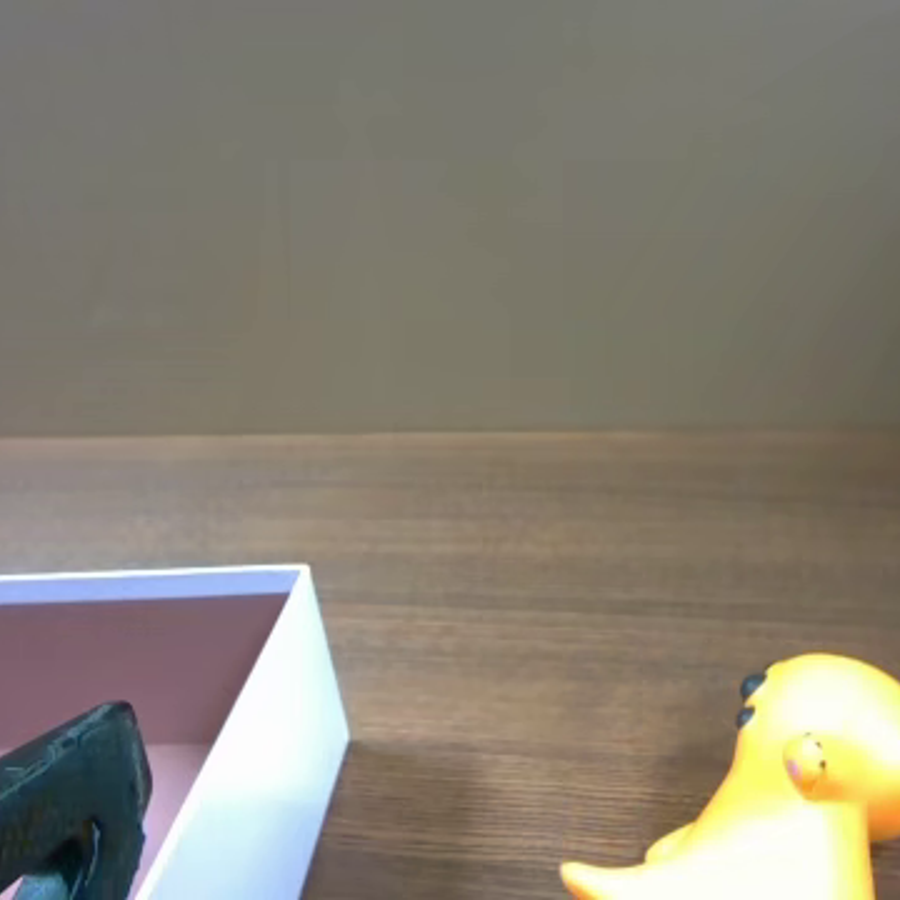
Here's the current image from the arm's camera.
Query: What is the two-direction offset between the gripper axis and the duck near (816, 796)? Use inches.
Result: It's 3.0 inches right and 4.7 inches down.
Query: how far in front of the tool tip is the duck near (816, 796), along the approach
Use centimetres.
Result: It's 10.2 centimetres.
